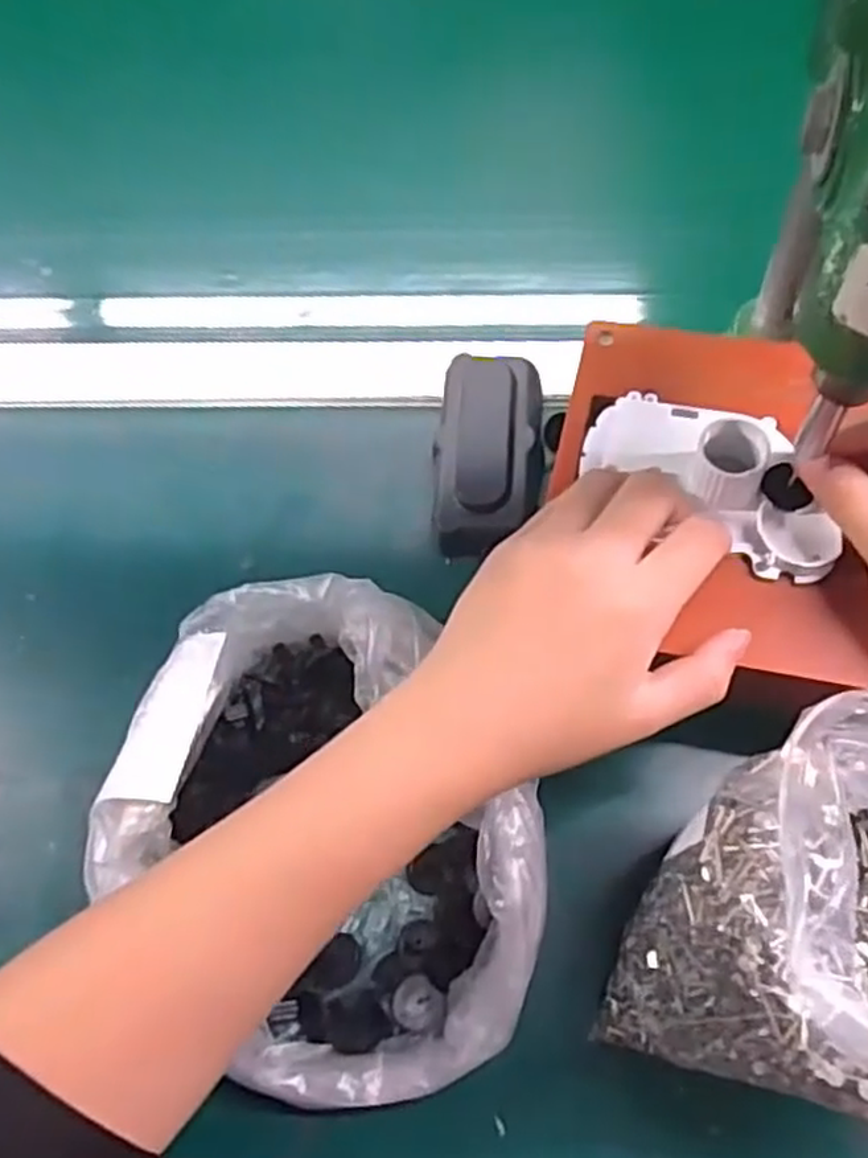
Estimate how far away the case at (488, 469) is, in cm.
42.6
